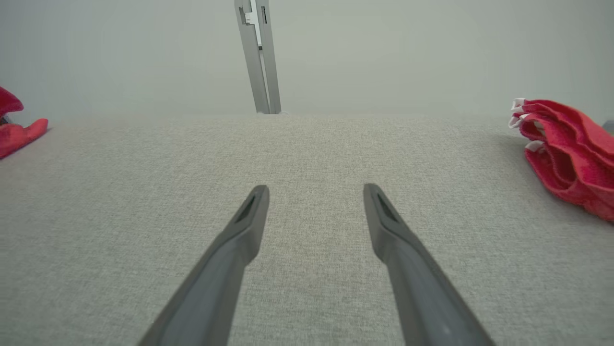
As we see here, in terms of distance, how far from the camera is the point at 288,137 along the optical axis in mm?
310

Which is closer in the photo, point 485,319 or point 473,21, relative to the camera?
point 485,319

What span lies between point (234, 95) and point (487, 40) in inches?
25.67

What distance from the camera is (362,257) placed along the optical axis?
0.169 m

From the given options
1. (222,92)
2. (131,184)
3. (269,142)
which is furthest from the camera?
(222,92)

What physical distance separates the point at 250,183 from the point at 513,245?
8.78 inches

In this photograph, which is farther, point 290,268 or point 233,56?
point 233,56

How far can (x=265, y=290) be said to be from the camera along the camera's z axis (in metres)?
0.154

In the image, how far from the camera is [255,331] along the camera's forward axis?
137 millimetres

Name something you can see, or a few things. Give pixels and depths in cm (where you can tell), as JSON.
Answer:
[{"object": "grey post", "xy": [259, 57], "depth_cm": 61.7}, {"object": "garment", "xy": [21, 132]}, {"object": "counter", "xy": [312, 144], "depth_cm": 29.2}]

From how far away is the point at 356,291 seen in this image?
0.494 feet

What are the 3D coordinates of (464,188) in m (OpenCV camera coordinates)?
(0.149, 0.015, 0.220)

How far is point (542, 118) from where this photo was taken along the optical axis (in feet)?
0.742

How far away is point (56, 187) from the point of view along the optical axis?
24.8 centimetres

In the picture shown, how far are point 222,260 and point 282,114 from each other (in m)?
0.667

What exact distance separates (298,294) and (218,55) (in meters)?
0.650

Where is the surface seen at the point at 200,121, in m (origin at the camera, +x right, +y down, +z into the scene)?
(-0.168, -0.079, 0.374)

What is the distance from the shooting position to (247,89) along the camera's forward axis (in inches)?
26.39
